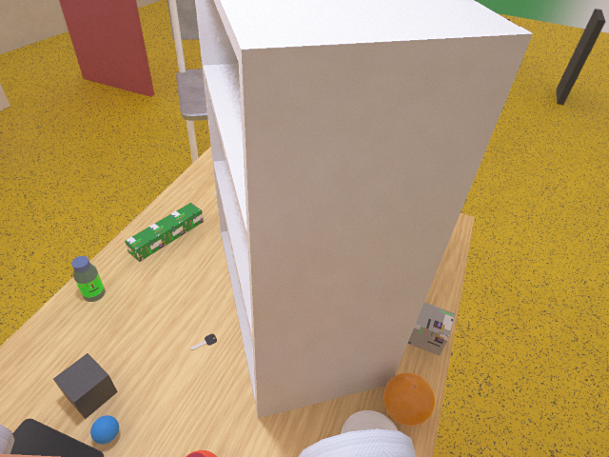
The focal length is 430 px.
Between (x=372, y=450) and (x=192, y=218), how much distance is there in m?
0.807

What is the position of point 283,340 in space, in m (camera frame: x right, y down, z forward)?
(-0.029, 0.149, 0.580)

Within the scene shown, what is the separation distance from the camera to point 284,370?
63.9 cm

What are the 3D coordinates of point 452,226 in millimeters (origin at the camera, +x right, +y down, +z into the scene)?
(174, -3, 510)

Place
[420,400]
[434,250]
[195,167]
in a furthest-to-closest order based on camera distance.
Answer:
1. [195,167]
2. [420,400]
3. [434,250]

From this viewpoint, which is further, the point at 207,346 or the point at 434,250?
the point at 207,346

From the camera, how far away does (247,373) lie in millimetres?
781

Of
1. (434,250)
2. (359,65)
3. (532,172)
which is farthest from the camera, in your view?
(532,172)

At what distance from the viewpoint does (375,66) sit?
34.1 centimetres

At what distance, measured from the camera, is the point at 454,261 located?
3.315 ft

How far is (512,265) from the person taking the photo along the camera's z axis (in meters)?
1.846

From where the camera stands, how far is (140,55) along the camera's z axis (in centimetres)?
254.9

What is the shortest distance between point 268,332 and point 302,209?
206mm

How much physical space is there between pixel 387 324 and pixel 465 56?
389 millimetres

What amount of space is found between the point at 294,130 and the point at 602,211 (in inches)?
91.12

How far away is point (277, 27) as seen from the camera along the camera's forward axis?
340 millimetres

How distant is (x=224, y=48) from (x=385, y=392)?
63.5cm

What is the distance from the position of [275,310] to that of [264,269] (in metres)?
0.080

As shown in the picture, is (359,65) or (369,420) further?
(369,420)

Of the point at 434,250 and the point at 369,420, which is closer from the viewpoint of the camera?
the point at 434,250

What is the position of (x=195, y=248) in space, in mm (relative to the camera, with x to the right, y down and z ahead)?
(-250, 45, 996)

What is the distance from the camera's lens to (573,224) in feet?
6.763

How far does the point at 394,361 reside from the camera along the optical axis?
71.9 centimetres
